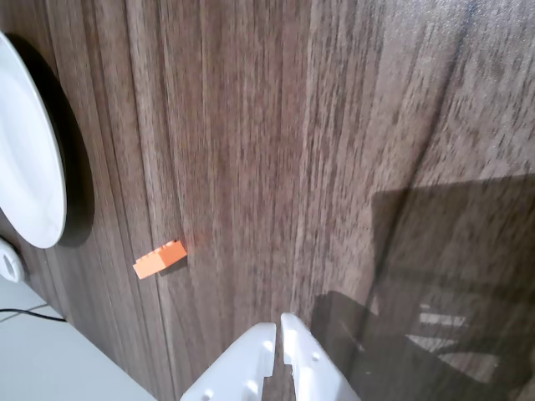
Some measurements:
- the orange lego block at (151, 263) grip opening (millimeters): 12
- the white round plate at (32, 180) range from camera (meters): 0.269
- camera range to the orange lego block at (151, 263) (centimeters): 17.5
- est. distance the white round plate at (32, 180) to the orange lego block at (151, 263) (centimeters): 18.0
